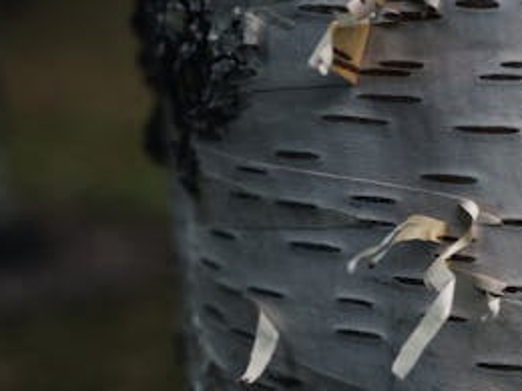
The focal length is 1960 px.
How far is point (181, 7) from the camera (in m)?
0.569
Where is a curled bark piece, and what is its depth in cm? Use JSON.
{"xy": [440, 301], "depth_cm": 51.1}
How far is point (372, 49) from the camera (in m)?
0.512
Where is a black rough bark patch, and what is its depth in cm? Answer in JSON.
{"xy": [193, 29], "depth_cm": 56.2}
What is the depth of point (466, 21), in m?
0.501
